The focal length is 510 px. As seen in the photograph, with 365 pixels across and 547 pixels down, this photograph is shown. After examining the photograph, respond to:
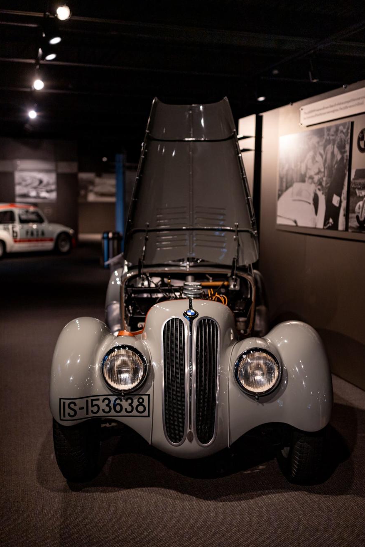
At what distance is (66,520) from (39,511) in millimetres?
189

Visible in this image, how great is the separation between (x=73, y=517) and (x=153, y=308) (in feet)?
4.21

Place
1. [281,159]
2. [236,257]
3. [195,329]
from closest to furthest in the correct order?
[195,329]
[236,257]
[281,159]

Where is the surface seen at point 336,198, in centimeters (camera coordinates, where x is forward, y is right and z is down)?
(518, 155, -76)

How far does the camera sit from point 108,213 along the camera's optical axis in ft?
82.9

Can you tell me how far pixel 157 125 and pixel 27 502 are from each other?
315 centimetres

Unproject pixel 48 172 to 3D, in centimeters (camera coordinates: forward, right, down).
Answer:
(1841, -480, -362)

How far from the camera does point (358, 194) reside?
4851 millimetres

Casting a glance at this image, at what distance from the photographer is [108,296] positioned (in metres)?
5.47

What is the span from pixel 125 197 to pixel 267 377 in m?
16.4

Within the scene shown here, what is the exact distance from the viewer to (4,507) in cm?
292

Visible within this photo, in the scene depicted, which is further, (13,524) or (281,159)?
(281,159)

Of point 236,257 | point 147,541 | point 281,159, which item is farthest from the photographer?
point 281,159

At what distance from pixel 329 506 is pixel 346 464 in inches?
22.2

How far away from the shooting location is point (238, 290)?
431 centimetres

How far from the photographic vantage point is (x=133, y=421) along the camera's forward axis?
2.96 m

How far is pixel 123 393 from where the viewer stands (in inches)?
115

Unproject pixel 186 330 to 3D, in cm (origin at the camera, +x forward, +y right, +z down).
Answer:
(307, 2, 34)

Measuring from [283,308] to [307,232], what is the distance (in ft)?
3.70

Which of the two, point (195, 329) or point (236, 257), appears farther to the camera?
point (236, 257)

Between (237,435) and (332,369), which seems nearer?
(237,435)

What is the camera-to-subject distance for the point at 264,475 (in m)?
3.26

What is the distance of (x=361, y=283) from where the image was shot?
4.87 metres
